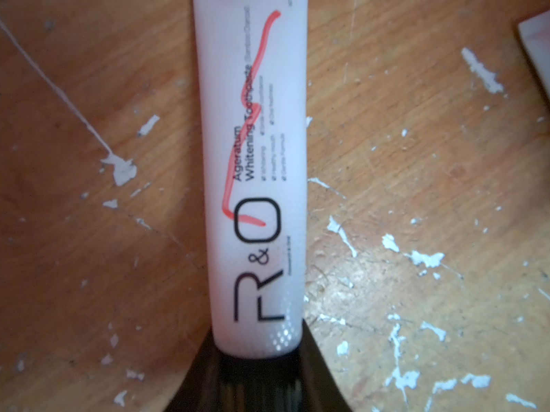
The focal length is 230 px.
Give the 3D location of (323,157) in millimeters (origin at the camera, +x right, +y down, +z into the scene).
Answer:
(21, -21, 106)

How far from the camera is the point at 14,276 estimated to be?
83 mm

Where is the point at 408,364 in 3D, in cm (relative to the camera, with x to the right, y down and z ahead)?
(6.3, 7.1, 11.8)

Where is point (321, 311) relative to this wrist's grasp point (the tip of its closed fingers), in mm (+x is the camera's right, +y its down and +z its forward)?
(29, -3, 12)

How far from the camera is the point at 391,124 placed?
0.365 feet

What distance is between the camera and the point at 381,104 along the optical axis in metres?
0.110

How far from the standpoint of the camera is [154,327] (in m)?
0.094

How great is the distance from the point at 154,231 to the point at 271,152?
0.058 meters

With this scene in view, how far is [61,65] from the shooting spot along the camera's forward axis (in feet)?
0.273

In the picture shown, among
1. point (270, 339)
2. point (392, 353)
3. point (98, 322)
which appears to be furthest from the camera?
point (392, 353)

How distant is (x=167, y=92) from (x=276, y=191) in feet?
0.206

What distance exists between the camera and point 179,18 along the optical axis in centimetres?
9.1

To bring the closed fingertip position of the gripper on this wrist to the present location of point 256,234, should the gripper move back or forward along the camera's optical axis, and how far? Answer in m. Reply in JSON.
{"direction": "back", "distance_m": 0.025}

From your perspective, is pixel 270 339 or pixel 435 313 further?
pixel 435 313

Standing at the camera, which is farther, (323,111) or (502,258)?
(502,258)

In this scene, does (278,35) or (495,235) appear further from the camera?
(495,235)

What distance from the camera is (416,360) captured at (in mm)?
119

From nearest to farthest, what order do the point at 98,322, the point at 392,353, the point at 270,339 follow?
the point at 270,339 < the point at 98,322 < the point at 392,353

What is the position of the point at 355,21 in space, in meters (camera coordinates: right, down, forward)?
(0.036, -0.078, 0.106)

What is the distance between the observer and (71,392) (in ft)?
0.292

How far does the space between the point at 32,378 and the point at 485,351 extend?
0.674ft

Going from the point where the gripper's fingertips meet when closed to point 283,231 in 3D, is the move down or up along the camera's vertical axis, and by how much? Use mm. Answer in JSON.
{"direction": "up", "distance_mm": 41}

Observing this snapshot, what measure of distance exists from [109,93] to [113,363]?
104mm

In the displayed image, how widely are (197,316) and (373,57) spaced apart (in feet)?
0.439

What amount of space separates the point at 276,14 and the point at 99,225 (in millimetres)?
100

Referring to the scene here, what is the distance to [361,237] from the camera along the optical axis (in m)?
0.111

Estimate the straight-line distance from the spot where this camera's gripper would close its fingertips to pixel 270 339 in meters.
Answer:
0.029
